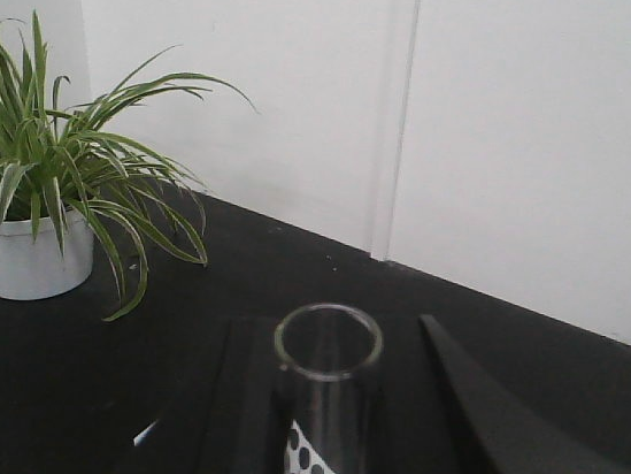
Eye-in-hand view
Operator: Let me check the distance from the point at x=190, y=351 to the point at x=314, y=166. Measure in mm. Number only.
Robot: 401
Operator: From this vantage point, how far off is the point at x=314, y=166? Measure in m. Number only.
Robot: 0.977
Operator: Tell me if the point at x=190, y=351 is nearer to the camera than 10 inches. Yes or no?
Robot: No.
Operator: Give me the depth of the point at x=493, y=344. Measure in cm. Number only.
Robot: 76.9
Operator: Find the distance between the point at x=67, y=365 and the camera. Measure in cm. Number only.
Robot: 68.2
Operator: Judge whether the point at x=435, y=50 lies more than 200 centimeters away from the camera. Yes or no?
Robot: No.
